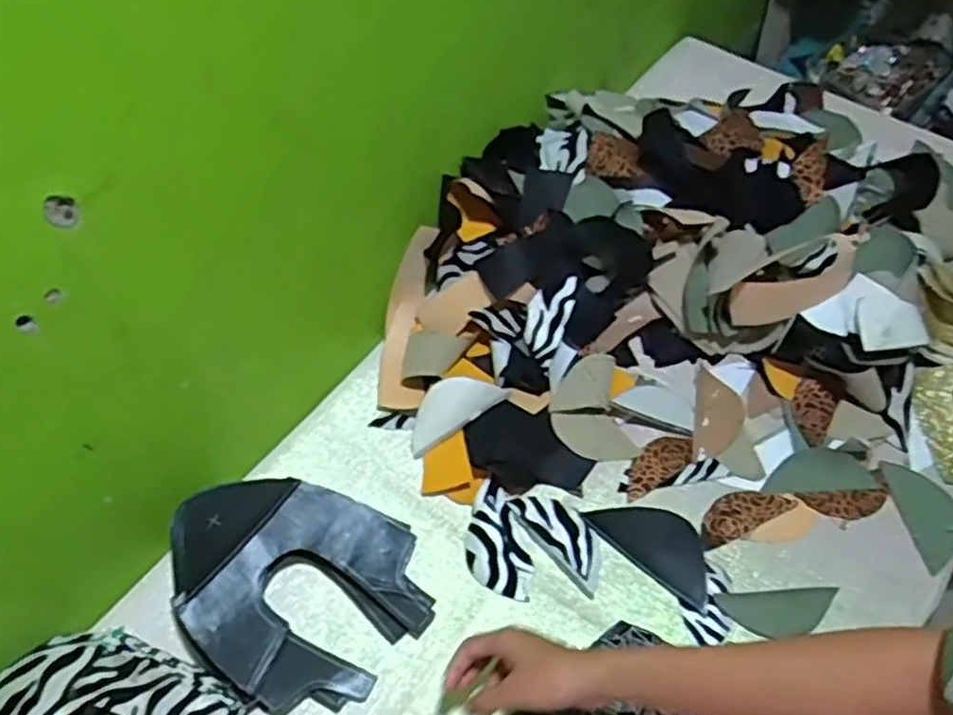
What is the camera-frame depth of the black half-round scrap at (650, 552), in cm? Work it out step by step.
Edges: (587, 512), (704, 604)
True size across the view ≈ 14.1 cm
Size in pixels = √((704 - 587)² + (604 - 512)²) = 149 px
Focal length ≈ 750 px
Distance = focal length · true size / size in pixels = 750 · 14.1 / 149 = 71.0 cm
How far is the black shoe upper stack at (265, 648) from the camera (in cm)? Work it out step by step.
Edges: (172, 600), (433, 602)
True size across the view ≈ 23.5 cm
Size in pixels = √((433 - 172)² + (602 - 600)²) = 261 px
Distance = focal length · true size / size in pixels = 750 · 23.5 / 261 = 67.5 cm
